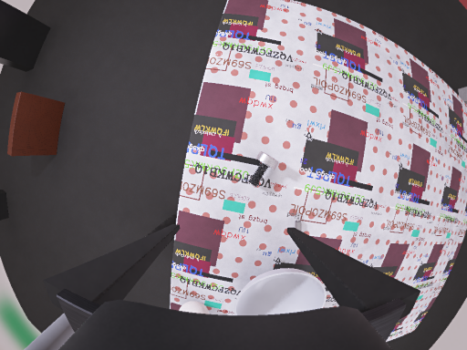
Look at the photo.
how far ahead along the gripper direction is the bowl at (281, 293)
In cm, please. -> 11.4 cm
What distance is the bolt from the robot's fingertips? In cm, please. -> 11.2 cm
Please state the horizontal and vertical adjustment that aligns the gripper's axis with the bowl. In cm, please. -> right: 8.5 cm and down: 16.8 cm
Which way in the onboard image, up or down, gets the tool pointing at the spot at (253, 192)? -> up
